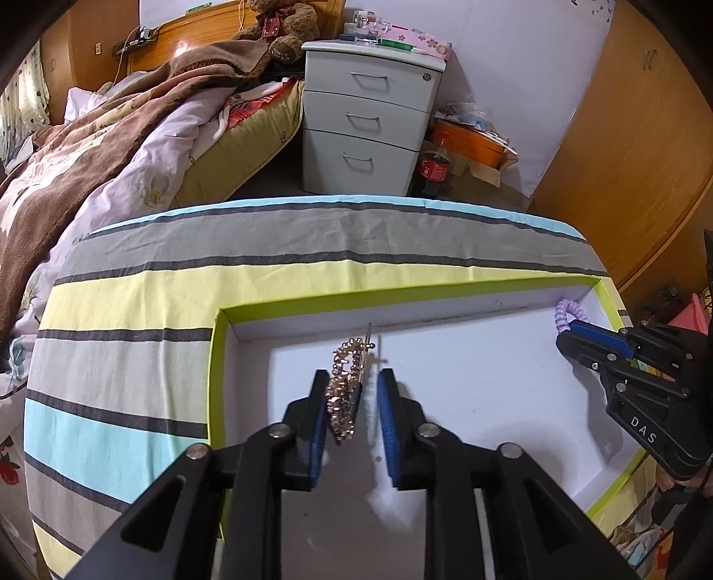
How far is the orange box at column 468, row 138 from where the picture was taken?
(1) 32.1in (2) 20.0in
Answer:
1
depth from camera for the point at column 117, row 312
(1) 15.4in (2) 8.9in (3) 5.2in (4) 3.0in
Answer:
3
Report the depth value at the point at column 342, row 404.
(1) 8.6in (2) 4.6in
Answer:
2
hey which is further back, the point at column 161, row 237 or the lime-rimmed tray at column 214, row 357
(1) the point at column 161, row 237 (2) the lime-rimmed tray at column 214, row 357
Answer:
1
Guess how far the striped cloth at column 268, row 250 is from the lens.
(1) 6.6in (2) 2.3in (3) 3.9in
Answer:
1
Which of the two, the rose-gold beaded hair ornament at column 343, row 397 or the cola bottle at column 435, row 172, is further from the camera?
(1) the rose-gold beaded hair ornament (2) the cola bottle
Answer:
2
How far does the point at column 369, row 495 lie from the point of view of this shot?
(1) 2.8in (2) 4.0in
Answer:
2
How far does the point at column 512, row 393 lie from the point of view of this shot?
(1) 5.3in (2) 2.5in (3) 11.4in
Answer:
1
